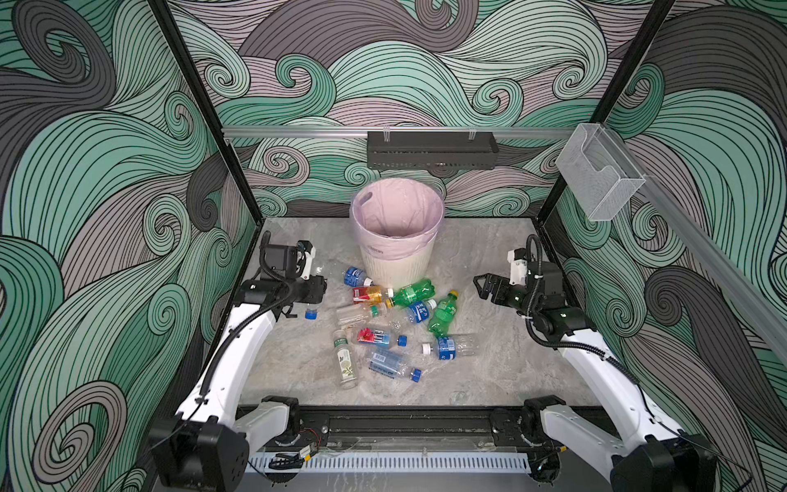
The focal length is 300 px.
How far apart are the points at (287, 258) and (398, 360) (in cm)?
42.4
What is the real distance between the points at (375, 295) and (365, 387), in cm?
26.4
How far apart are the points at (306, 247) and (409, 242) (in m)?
0.257
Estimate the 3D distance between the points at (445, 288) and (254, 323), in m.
0.682
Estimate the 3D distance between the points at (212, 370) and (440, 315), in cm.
64.9
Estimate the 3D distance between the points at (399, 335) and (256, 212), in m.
0.772
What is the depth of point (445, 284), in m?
1.034
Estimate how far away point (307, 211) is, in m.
1.265
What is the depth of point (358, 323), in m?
0.895
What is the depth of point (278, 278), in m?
0.585
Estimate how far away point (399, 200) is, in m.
0.984
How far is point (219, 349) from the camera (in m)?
0.450
